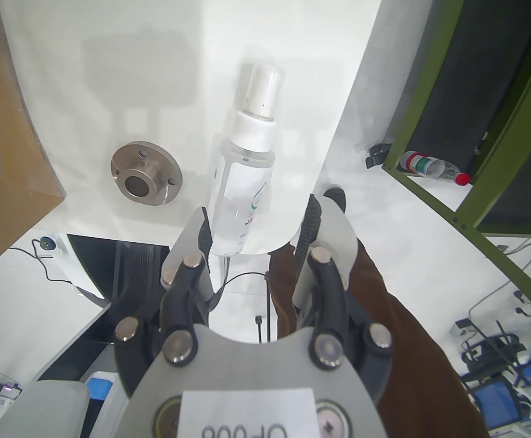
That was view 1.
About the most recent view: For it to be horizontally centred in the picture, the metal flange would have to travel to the right.
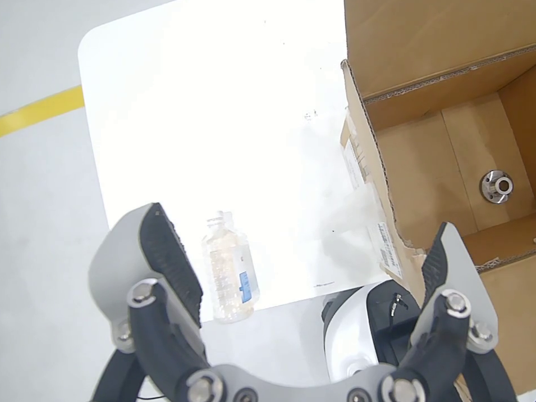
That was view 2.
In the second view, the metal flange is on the right.
